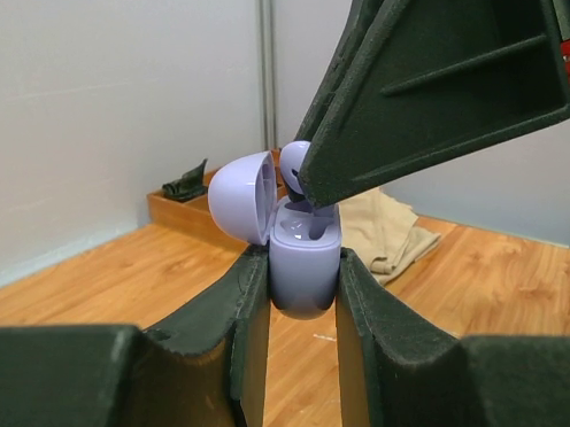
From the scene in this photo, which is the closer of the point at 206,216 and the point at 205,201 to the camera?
the point at 206,216

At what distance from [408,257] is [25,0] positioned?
0.61 m

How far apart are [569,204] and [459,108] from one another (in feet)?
2.41

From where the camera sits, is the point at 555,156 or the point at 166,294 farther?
the point at 555,156

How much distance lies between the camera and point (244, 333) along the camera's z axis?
0.282 ft

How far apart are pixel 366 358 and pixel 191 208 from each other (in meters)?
0.68

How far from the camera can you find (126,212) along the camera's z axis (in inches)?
30.94

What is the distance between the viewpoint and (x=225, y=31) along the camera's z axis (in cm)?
87.4

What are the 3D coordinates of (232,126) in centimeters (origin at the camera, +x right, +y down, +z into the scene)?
(-11.0, -18.4, 95.2)

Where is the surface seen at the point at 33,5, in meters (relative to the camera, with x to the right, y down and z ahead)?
(-0.332, -0.276, 0.593)

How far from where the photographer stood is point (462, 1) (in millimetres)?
123

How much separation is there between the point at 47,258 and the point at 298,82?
0.58 metres

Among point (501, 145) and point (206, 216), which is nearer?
point (206, 216)

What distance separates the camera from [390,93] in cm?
12.2

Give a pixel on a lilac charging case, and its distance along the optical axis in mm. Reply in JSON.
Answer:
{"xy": [305, 280], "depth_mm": 119}

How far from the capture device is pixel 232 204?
0.12 meters

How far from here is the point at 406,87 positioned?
0.12 meters

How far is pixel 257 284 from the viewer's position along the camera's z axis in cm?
10.8
